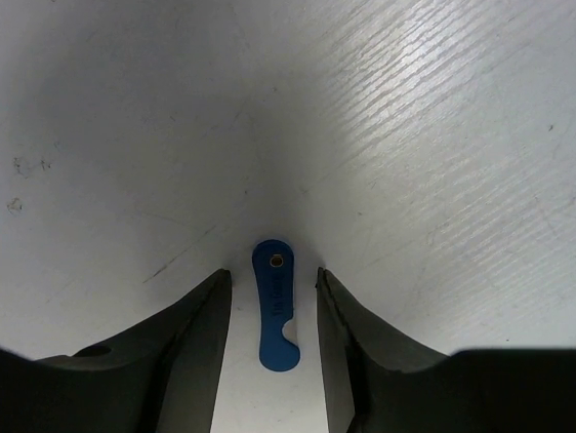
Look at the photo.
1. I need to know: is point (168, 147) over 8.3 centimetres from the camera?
Yes.
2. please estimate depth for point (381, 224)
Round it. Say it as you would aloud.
Fourteen centimetres.
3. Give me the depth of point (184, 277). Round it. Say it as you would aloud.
Fifteen centimetres.
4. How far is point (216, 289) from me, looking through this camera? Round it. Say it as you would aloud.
Twelve centimetres.
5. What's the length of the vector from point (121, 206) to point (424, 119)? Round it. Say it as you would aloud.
Ten centimetres.
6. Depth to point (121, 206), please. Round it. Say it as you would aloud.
Fourteen centimetres.
